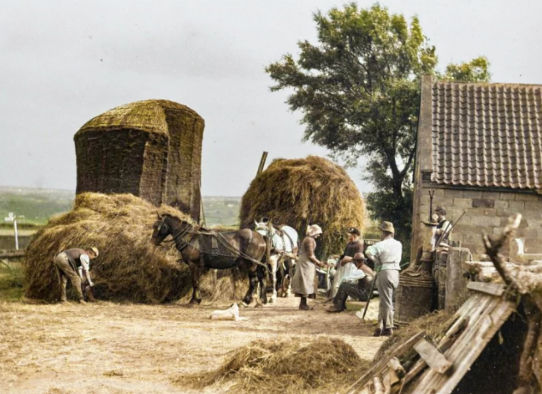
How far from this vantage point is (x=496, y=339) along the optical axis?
692 cm

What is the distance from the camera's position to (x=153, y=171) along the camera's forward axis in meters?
20.3

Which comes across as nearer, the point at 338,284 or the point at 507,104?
the point at 338,284

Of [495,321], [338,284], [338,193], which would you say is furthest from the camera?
[338,193]

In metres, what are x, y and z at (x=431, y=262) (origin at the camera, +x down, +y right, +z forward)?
(1.06, 2.59, 11.95)

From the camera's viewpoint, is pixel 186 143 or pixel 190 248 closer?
pixel 190 248

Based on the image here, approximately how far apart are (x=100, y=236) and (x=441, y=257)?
314 inches

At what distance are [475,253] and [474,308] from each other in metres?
12.2

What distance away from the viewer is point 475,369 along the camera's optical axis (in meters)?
7.09

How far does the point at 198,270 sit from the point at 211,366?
23.6ft

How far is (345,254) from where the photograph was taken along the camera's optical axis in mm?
14938

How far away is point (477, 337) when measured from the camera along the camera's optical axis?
5.95 metres

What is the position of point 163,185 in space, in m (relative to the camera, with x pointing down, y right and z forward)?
(-0.33, -2.99, 20.67)

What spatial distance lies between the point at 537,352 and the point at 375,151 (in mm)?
25803

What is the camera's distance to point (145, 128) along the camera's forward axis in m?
19.9

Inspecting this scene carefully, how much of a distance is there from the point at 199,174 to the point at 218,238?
23.2ft

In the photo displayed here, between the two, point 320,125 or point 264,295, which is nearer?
point 264,295

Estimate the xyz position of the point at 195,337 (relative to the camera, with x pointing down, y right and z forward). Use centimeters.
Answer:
(210, -113, 1109)

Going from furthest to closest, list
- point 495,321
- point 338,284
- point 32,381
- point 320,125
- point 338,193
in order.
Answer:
point 320,125
point 338,193
point 338,284
point 32,381
point 495,321

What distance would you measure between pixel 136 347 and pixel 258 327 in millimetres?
2761

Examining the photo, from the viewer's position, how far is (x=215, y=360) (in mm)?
9375

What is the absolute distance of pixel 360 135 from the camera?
3102cm

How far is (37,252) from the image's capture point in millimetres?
16547
